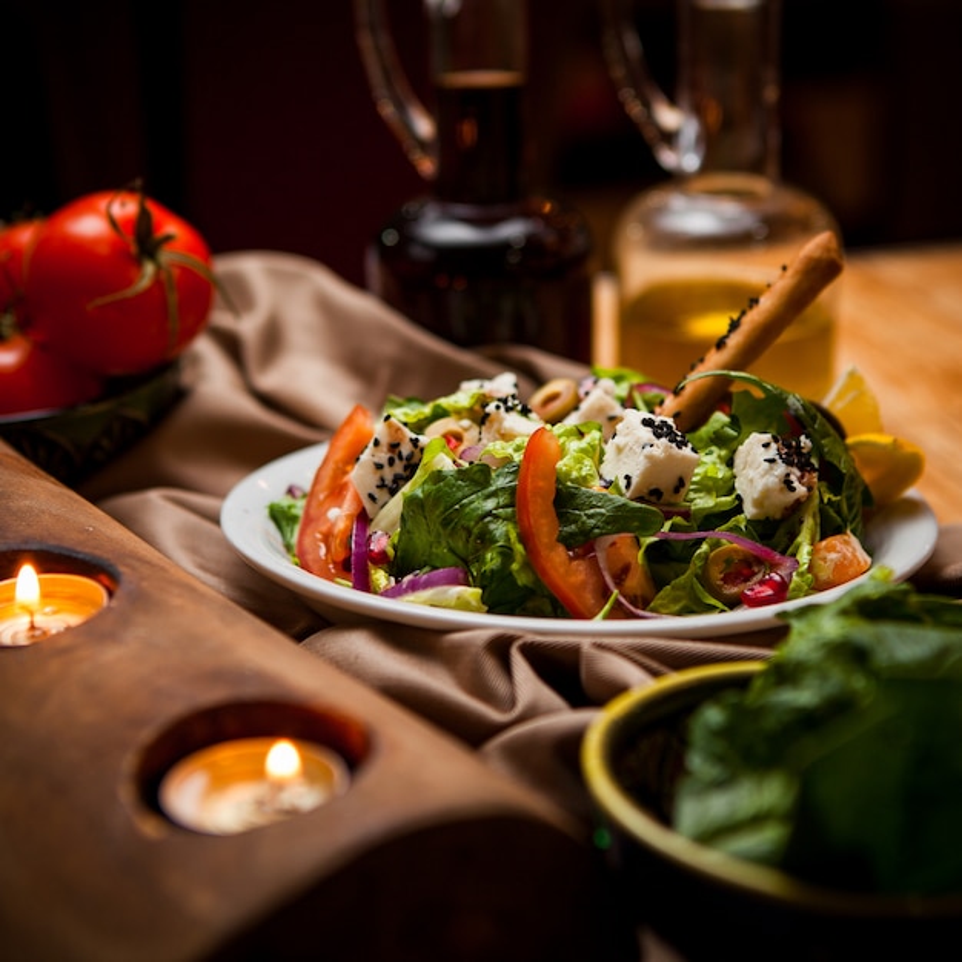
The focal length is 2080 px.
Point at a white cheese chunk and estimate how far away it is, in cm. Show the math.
Pixel: (649, 458)
Opposite edges: (615, 429), (686, 490)
Size in the image = √((686 − 615)² + (490 − 429)²) = 94 px
True size ≈ 2.9 cm
Distance from the camera = focal length × true size ÷ size in the image = 2080 × 2.9 ÷ 94 = 64.2 cm
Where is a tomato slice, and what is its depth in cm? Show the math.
Pixel: (546, 529)
Opposite edges: (529, 438), (581, 617)
Size in the image = √((581 − 529)² + (617 − 438)²) = 186 px
True size ≈ 5.7 cm
Distance from the camera = focal length × true size ÷ size in the image = 2080 × 5.7 ÷ 186 = 63.7 cm
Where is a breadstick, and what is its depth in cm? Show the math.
Pixel: (756, 329)
Opposite edges: (675, 421), (836, 240)
Size in the image = √((836 − 675)² + (421 − 240)²) = 242 px
True size ≈ 8.3 cm
Distance from the camera = focal length × true size ÷ size in the image = 2080 × 8.3 ÷ 242 = 71.3 cm
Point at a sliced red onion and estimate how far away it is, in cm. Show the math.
Pixel: (741, 541)
Opposite edges: (656, 532), (796, 564)
Size in the image = √((796 − 656)² + (564 − 532)²) = 144 px
True size ≈ 4.5 cm
Distance from the camera = focal length × true size ÷ size in the image = 2080 × 4.5 ÷ 144 = 65.0 cm
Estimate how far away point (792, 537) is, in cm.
66.8
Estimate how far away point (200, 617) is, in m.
0.56
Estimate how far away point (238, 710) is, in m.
0.52
